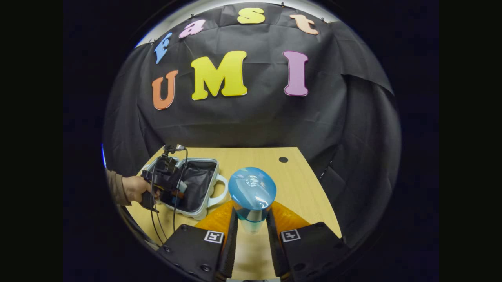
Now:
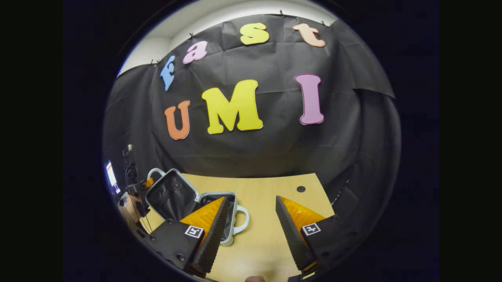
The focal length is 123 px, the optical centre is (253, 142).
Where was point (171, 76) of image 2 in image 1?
[165, 50]
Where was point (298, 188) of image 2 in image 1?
[280, 159]
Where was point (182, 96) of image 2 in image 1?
[171, 67]
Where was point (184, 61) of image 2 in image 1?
[180, 36]
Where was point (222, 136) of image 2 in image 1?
[206, 102]
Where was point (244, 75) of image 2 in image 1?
[235, 47]
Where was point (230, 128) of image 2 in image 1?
[215, 94]
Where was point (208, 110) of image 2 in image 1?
[194, 77]
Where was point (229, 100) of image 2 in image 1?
[216, 67]
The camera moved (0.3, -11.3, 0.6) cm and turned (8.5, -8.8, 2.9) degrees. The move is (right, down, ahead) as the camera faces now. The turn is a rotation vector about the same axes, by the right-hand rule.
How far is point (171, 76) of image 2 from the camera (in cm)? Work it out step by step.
Same point in image 1: (165, 50)
Lens distortion: too large to triangulate
Estimated depth ≈ 73.3 cm
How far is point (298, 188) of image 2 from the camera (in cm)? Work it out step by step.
Same point in image 1: (280, 159)
Lens distortion: too large to triangulate
Estimated depth ≈ 64.8 cm
